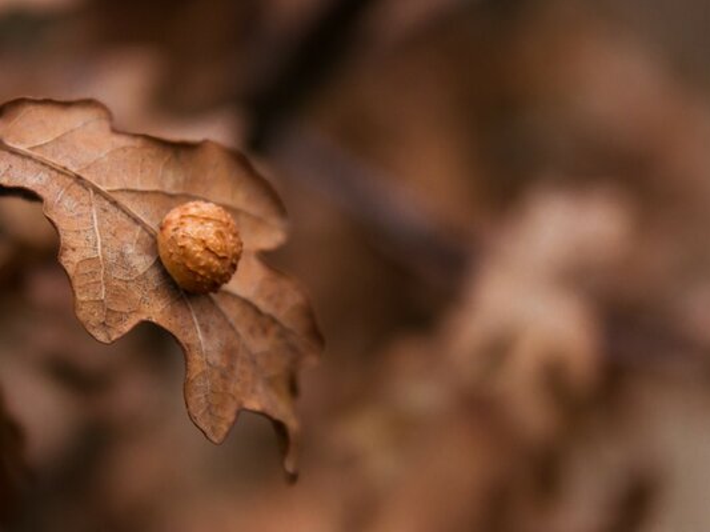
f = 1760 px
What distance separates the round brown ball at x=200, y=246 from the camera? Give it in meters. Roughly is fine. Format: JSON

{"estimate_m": 0.28}

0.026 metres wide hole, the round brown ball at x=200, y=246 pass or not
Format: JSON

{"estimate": true}

